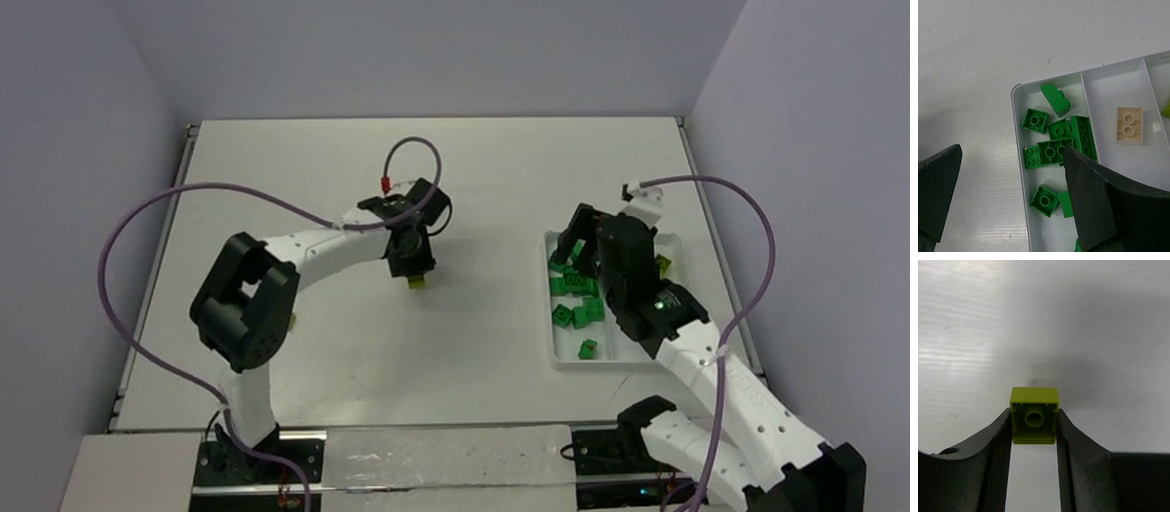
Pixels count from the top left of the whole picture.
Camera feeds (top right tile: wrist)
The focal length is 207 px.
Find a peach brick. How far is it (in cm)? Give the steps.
Location: (1129, 124)
Edge pixels: (1129, 143), (1130, 108)
Span in the image = sqrt((1130 - 1129)^2 + (143 - 108)^2) = 35 px
Physical span ≈ 4.7 cm
Distance = focal length * physical span / span in the image = 207 * 4.7 / 35 = 27.8 cm
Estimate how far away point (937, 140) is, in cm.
37.5
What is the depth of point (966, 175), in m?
0.346
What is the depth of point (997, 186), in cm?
32.6
